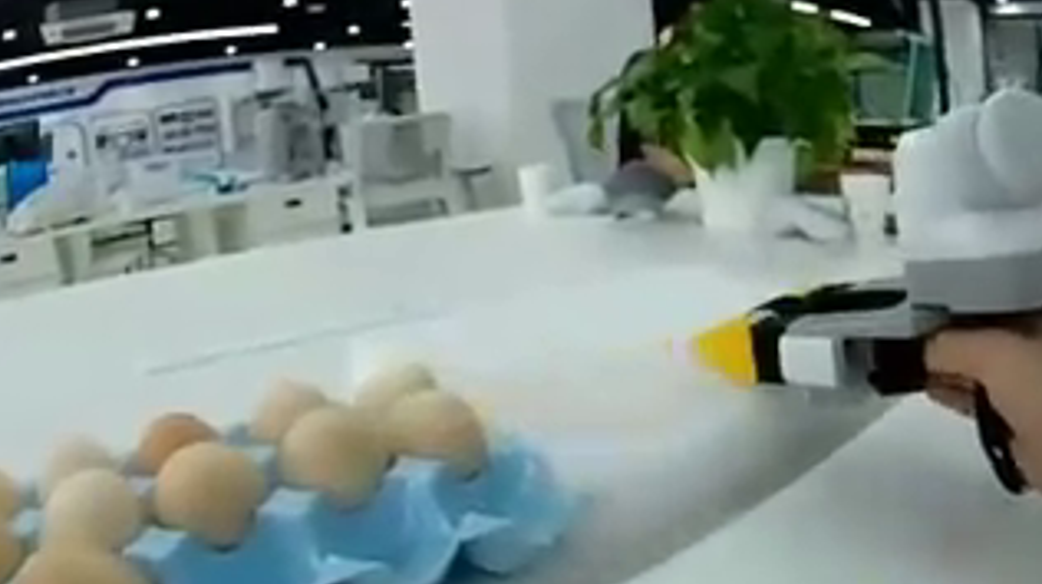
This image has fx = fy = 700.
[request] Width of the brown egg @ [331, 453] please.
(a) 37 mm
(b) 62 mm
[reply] a
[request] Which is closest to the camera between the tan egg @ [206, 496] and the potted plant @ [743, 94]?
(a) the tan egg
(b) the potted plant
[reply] a
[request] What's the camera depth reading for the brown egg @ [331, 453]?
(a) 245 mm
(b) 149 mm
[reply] a
